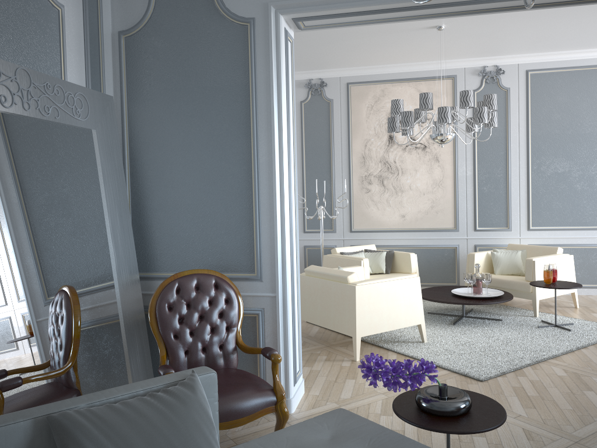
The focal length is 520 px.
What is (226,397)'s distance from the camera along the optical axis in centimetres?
231

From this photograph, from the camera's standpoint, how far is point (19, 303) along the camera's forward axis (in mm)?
2048

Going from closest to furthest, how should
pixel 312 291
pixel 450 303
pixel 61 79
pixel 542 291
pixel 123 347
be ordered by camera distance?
pixel 61 79
pixel 123 347
pixel 312 291
pixel 450 303
pixel 542 291

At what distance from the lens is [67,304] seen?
232 cm

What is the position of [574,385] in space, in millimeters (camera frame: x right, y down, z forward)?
(1699, 1048, 3182)

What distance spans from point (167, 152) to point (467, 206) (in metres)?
4.19

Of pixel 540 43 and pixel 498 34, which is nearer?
pixel 498 34

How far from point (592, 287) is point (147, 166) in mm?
5208

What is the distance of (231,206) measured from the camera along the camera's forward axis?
2891mm

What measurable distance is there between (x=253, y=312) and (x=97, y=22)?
1823 mm

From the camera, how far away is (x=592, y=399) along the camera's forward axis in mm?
2954

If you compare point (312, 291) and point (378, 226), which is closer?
point (312, 291)

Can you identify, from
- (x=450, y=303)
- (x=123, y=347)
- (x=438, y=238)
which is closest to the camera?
(x=123, y=347)

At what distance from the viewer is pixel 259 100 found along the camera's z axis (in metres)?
2.83

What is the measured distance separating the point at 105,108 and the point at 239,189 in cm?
85

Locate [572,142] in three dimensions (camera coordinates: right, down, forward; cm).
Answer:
(310, -82, 585)

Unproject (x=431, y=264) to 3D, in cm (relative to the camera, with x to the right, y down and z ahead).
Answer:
(160, 60, 622)

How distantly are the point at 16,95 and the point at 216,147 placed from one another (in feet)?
3.38

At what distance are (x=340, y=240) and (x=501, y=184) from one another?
1999mm

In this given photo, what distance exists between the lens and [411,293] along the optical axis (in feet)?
13.4

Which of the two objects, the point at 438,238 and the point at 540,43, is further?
the point at 438,238

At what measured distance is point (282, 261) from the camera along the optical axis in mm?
2856

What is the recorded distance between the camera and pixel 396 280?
399cm
